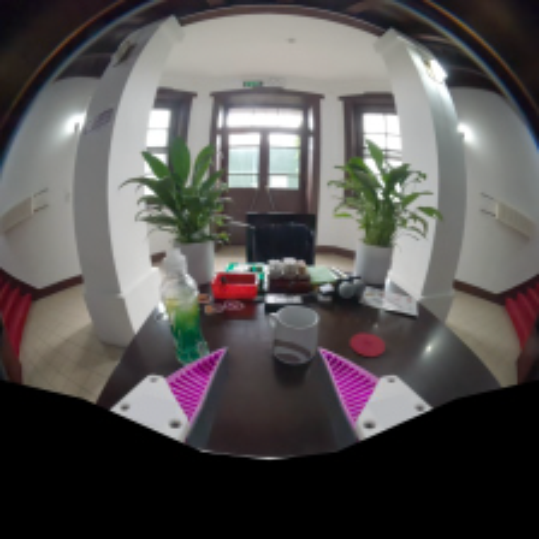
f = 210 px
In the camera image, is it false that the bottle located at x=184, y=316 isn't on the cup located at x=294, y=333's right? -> no
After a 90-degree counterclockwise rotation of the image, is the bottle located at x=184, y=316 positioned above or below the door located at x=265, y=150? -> below
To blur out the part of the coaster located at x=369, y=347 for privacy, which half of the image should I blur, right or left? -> right
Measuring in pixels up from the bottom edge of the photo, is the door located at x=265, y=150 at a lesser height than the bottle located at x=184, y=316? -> no
